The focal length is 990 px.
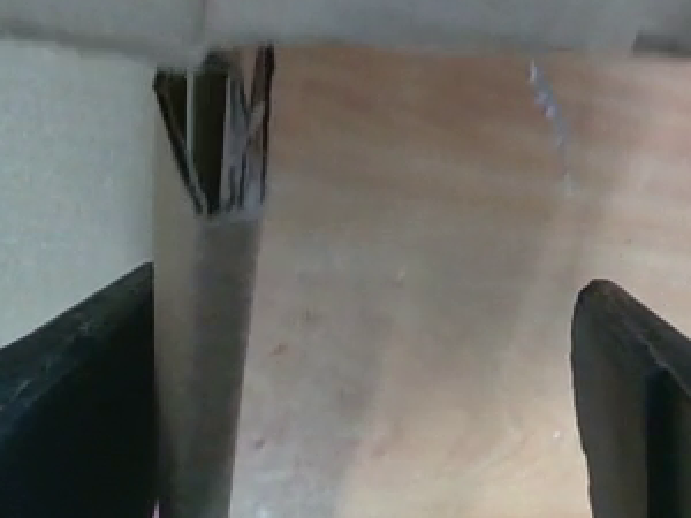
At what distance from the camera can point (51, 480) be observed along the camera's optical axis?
0.103 m

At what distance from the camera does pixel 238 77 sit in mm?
134

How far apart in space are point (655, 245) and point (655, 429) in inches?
2.68

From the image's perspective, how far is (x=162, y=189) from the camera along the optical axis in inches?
5.69

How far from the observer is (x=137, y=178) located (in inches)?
5.82

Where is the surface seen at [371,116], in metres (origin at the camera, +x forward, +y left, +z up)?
(0.144, -0.004, 0.021)

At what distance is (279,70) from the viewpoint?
14.0cm

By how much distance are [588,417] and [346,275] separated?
0.148ft

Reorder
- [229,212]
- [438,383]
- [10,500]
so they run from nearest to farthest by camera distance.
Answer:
[10,500] < [229,212] < [438,383]

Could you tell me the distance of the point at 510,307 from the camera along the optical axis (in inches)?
6.39

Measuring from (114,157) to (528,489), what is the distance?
0.314ft

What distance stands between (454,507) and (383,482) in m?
0.015

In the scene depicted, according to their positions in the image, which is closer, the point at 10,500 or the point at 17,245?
the point at 10,500

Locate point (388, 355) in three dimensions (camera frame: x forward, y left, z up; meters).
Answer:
(0.166, -0.008, -0.016)

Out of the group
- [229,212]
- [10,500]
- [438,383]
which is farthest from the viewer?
[438,383]

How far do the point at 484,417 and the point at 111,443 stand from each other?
0.245ft

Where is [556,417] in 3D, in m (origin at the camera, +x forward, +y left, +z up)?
(0.175, -0.037, -0.028)

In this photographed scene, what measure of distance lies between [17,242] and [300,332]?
4.6 centimetres

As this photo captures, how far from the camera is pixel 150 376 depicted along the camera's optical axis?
0.137 meters

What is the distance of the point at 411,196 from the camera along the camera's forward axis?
151mm

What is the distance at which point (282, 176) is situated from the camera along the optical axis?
14.9 centimetres

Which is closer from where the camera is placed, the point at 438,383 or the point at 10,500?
the point at 10,500
